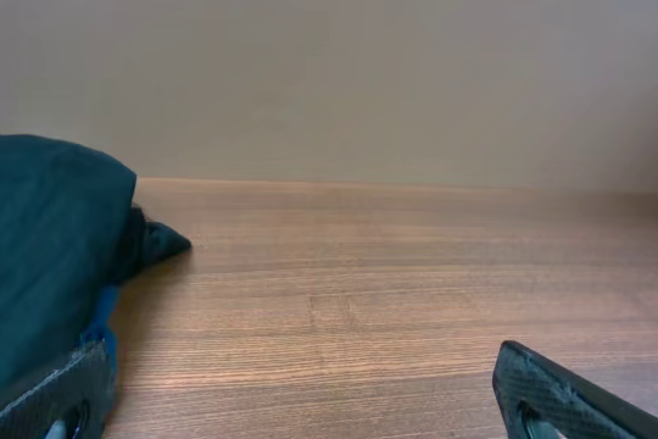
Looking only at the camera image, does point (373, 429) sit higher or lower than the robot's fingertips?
lower
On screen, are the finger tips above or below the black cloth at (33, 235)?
below
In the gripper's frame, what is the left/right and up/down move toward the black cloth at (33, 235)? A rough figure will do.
20 centimeters to the left / 6 centimeters down
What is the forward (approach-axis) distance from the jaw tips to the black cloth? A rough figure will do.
18 centimeters
